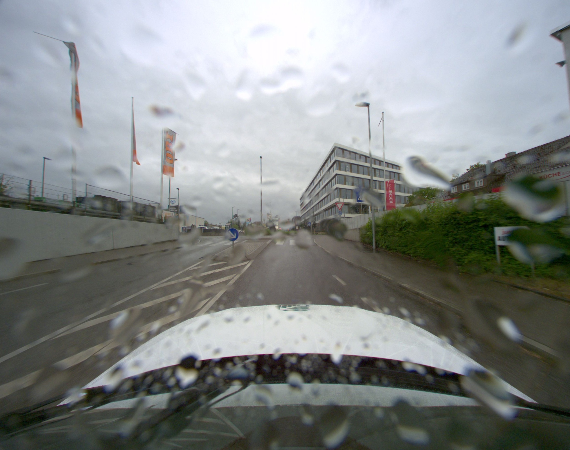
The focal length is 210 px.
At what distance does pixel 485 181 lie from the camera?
79.2 feet

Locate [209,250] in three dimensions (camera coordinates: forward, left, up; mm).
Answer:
(9428, 3529, -1152)

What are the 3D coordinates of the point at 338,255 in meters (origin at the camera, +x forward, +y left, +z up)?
(9.79, -2.29, -1.46)

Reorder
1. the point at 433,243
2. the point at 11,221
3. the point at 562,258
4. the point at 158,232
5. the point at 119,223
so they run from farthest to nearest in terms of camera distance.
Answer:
1. the point at 158,232
2. the point at 119,223
3. the point at 11,221
4. the point at 433,243
5. the point at 562,258

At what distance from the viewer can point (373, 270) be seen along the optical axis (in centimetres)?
680

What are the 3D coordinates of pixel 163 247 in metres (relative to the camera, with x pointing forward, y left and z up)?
(13.54, 7.94, -1.49)

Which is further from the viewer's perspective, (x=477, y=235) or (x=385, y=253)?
(x=385, y=253)

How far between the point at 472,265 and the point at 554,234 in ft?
5.78

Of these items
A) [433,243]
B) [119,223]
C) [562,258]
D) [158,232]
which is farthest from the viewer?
[158,232]

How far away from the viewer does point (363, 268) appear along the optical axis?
727cm

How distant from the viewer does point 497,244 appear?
525 centimetres

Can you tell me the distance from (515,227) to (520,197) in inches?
76.7

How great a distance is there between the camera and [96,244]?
1106cm

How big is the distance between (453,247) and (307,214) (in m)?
46.7

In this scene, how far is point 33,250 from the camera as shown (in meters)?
8.21

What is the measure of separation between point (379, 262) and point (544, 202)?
460cm

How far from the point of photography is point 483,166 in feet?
108

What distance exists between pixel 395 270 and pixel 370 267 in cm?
79

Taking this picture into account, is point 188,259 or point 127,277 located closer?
point 127,277

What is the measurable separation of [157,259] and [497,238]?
11.7m

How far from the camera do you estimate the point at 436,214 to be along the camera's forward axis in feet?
22.2

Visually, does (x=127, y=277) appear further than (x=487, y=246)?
Yes

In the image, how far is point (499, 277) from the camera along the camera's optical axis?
4939 mm
